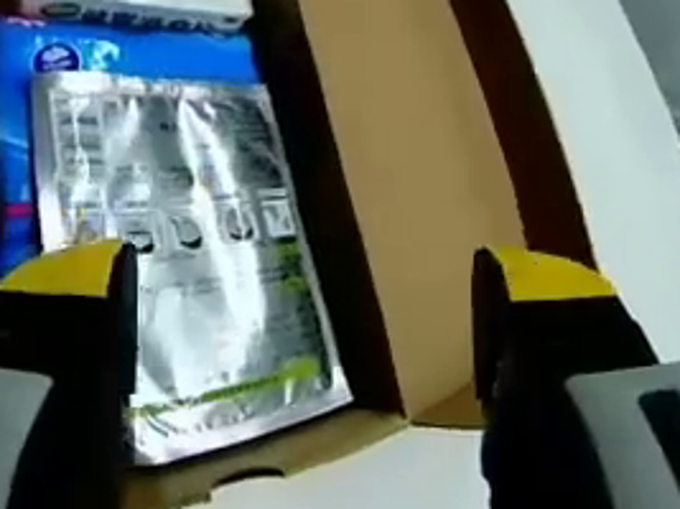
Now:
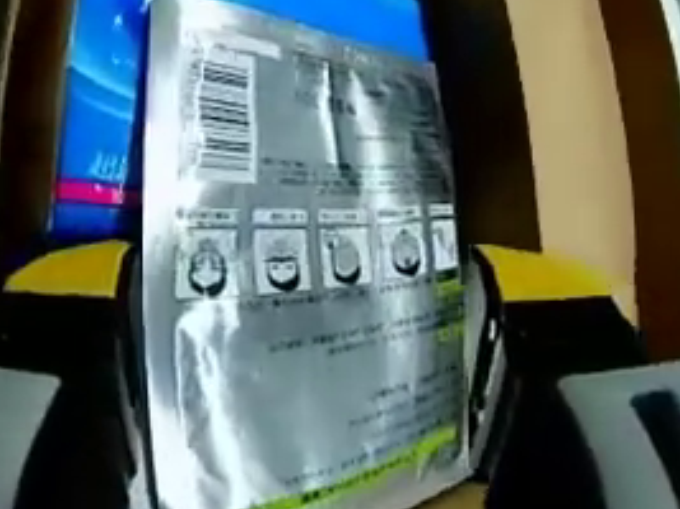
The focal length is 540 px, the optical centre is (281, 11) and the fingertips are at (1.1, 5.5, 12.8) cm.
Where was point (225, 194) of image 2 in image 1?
[91, 194]
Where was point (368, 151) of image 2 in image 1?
[198, 155]
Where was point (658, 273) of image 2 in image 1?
[542, 231]
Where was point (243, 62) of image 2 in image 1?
[94, 108]
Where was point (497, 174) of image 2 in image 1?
[324, 161]
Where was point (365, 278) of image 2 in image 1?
[206, 243]
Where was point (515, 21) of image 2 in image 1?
[314, 47]
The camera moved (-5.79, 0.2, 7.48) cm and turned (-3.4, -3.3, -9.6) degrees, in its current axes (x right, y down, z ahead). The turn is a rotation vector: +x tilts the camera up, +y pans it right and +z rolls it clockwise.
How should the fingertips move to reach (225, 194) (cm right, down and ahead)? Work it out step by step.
In image 1: (91, 194)
Lens distortion: too large to triangulate
Depth by eye ≈ 13.3 cm
Right of the camera ≈ -1.4 cm
Down from the camera ≈ 4.7 cm
Offset = (right, down, depth) − fingertips = (-1.4, 4.7, 13.3) − (1.1, 5.5, 12.8) = (-2.5, -0.8, 0.5) cm
Between the fingers? maybe
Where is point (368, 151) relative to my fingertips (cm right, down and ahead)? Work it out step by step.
In image 1: (198, 155)
Lens distortion: small
Corrected for the turn = (198, 155) rotated by (3.4, 3.3, 9.6) degrees = (211, 107)
Disparity in x = 211 − 368 = -157 px
Pixels from centre = 211 − 281 = -70 px
Depth = (focal length × move right − pixels from centre × move ahead) / disparity = (540 × (-5.79) − (-70) × 7.48) / (-157) = (-3126.6 − (-523.6)) / (-157) = -2603 / (-157) = 16.6 cm
Right of the camera ≈ 2.7 cm
Down from the camera ≈ 4.5 cm
Offset = (right, down, depth) − fingertips = (2.7, 4.5, 16.6) − (1.1, 5.5, 12.8) = (1.6, -1.0, 3.8) cm
Between the fingers? no
